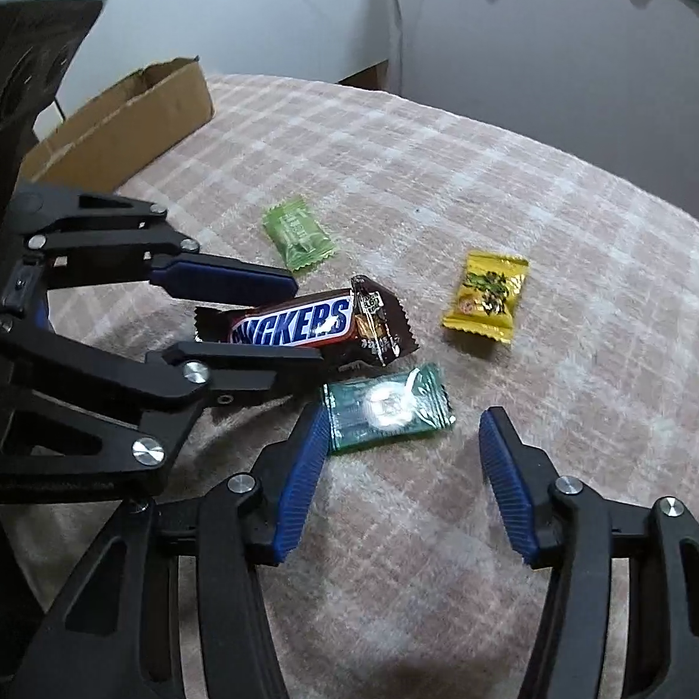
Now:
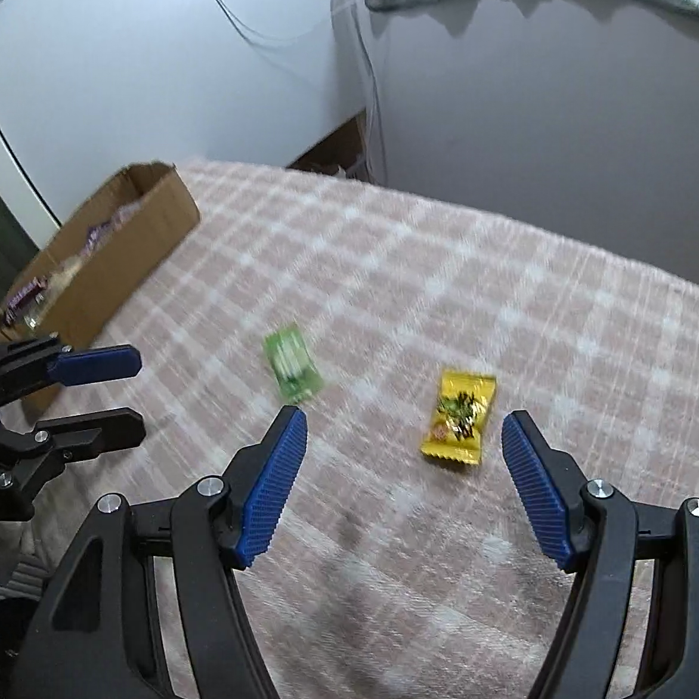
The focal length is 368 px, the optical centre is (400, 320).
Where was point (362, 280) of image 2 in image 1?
[383, 166]
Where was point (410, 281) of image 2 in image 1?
[434, 172]
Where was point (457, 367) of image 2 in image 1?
[485, 250]
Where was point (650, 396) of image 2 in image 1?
[683, 316]
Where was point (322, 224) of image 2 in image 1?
[344, 121]
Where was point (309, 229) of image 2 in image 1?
[330, 124]
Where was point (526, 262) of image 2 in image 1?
[556, 174]
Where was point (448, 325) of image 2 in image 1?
[474, 213]
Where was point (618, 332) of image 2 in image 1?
[649, 250]
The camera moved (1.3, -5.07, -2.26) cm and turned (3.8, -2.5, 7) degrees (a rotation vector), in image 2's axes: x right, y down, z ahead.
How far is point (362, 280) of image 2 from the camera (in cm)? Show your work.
Same point in image 1: (383, 166)
Lens distortion: too large to triangulate
Depth ≈ 23.3 cm
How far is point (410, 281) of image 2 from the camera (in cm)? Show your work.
Same point in image 1: (434, 172)
Lens distortion: too large to triangulate
Depth ≈ 22.7 cm
